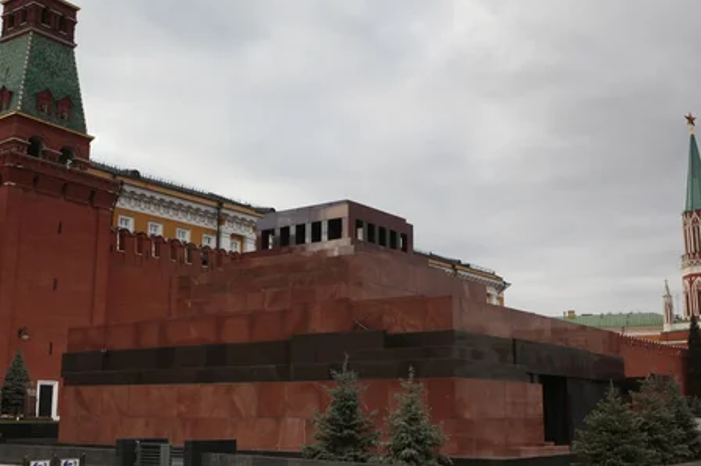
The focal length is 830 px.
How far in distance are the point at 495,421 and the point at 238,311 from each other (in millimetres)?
7516

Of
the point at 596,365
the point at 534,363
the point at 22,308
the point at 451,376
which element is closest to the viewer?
the point at 451,376

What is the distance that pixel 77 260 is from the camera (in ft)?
114

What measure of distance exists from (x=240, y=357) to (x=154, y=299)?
19.7 meters

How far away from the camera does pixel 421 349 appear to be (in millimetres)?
17123

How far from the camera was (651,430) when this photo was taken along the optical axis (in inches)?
652

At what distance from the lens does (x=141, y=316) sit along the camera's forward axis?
37.7m

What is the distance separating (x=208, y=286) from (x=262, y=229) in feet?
8.62

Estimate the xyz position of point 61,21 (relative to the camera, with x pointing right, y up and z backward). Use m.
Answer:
(-12.73, 9.34, -36.26)

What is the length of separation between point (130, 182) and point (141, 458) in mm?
32213

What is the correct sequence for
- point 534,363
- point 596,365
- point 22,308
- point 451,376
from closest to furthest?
1. point 451,376
2. point 534,363
3. point 596,365
4. point 22,308

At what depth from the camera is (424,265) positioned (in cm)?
2377

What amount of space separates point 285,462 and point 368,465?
73.8 inches

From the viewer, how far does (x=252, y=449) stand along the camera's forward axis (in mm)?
18970

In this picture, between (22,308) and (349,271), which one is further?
(22,308)

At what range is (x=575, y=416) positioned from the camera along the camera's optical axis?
22.0m

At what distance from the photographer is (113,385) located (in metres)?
22.2

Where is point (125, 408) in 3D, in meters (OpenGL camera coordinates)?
(-5.90, -4.63, -21.76)

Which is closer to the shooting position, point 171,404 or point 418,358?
point 418,358

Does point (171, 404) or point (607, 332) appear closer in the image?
point (171, 404)

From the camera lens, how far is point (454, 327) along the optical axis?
17.0 m

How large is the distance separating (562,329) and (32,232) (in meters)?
21.6

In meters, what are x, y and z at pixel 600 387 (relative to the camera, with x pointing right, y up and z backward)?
(7.16, -4.42, -24.05)
